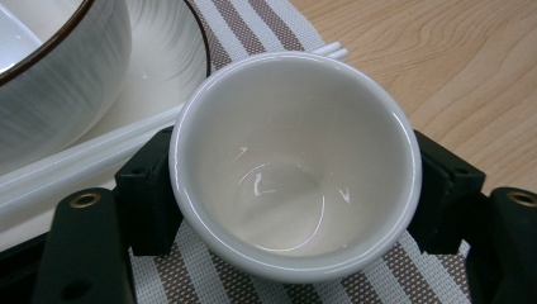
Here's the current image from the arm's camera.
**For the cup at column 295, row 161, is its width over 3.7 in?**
nope

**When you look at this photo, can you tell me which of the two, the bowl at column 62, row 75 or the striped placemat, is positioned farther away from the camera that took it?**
the striped placemat

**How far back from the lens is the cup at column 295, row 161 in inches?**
roughly 4.7 in

